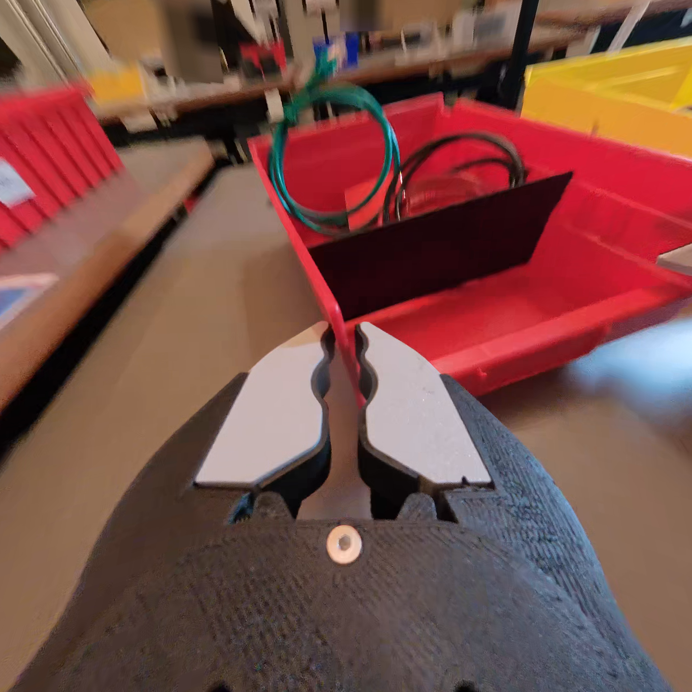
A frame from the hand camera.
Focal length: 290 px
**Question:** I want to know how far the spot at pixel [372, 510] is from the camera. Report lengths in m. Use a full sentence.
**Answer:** The distance from the camera to the spot at pixel [372, 510] is 0.155 m.

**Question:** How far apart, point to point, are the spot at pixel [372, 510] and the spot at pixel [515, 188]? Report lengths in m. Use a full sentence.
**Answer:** The segment joining the spot at pixel [372, 510] and the spot at pixel [515, 188] has a length of 0.217 m.

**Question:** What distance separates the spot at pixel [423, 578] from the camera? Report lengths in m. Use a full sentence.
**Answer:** From where the picture was taken, the spot at pixel [423, 578] is about 0.046 m away.

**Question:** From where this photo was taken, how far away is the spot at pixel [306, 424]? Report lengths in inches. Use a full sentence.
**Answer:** From where the picture was taken, the spot at pixel [306, 424] is about 3.0 in away.

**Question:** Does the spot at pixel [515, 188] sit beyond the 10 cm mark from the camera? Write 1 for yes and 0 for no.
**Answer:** 1

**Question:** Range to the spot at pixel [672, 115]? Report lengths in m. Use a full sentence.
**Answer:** The camera sees the spot at pixel [672, 115] at a depth of 0.231 m.

